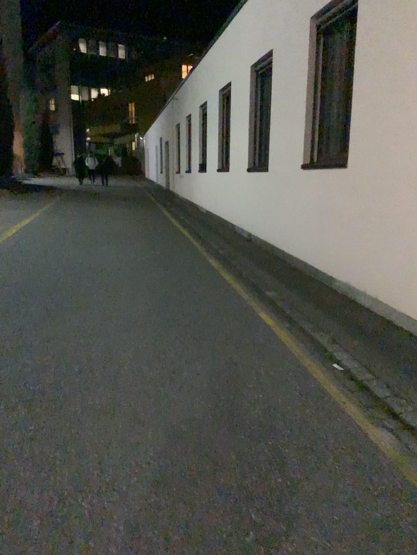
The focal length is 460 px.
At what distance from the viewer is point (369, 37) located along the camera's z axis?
4.19 metres

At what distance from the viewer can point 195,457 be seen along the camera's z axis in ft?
7.36

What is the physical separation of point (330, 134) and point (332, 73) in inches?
25.3

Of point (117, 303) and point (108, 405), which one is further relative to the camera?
point (117, 303)

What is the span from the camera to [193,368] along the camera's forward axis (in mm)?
3213

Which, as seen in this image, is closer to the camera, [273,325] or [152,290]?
[273,325]

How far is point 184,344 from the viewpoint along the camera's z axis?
3629mm

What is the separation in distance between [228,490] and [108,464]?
57 centimetres

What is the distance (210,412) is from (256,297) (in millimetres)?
2362

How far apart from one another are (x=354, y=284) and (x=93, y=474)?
10.9 feet

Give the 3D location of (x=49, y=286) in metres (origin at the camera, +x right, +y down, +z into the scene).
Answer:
(-1.70, 0.16, 4.99)

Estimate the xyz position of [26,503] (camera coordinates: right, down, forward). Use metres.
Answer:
(-0.75, 0.96, 1.91)

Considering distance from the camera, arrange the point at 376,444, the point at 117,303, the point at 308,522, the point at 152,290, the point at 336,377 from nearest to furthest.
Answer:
the point at 308,522 → the point at 376,444 → the point at 336,377 → the point at 117,303 → the point at 152,290

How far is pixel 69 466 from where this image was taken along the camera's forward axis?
2141 millimetres

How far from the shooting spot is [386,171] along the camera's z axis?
3998 mm

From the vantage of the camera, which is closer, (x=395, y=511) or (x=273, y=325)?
(x=395, y=511)

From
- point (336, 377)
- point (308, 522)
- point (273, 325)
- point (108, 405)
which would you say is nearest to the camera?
point (308, 522)

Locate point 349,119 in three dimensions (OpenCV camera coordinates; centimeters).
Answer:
(140, -150, 457)

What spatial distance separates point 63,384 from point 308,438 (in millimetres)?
1518

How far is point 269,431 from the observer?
2.49m

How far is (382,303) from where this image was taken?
4176 millimetres

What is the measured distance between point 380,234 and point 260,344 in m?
1.51

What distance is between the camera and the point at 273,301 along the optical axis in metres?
4.76
